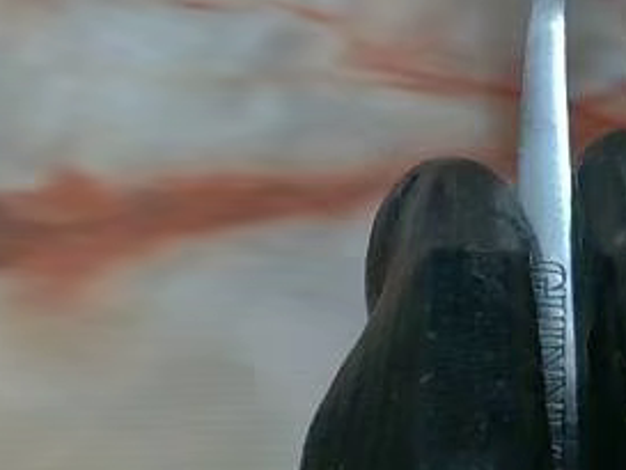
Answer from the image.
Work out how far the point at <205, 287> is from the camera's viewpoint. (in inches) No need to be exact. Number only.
6

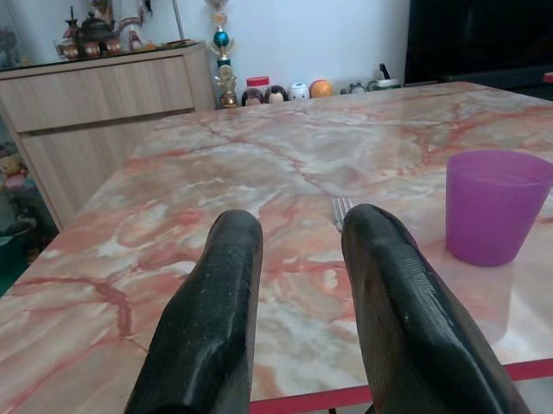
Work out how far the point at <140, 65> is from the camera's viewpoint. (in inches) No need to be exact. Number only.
39

